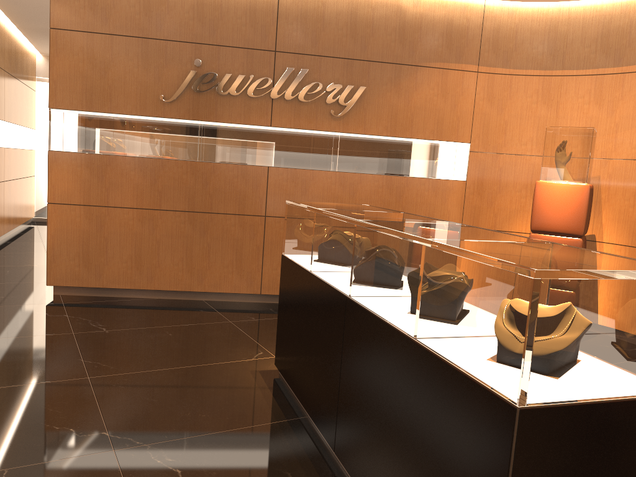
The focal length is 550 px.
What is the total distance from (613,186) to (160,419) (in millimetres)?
4746

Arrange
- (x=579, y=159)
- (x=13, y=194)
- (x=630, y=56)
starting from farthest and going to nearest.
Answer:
(x=13, y=194) > (x=630, y=56) > (x=579, y=159)

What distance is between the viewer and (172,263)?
567cm

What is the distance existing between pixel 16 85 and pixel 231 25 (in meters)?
5.58

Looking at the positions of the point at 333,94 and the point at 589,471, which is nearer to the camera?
the point at 589,471

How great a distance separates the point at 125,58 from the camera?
5351mm

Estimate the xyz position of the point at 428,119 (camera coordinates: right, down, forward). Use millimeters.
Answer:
(1173, -1258, 5825)

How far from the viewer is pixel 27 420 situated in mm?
2956

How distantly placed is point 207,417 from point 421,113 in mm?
3944

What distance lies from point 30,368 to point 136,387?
79 cm

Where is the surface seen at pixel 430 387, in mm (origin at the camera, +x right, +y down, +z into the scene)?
(385, 511, 1891)

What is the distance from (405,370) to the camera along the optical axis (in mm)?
2059

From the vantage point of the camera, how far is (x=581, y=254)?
6.05ft

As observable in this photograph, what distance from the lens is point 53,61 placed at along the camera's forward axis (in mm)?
5267

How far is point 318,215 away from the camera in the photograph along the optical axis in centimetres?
310

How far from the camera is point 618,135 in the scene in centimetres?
542

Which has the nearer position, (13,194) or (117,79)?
(117,79)

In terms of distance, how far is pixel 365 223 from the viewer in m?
2.47

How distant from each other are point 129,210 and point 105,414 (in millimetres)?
2851

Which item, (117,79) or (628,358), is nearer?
(628,358)

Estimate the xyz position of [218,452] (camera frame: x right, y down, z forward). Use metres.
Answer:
(-0.50, 1.08, 2.77)

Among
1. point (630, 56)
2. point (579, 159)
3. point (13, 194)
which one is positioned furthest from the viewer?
point (13, 194)

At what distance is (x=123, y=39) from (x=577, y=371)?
5148 mm
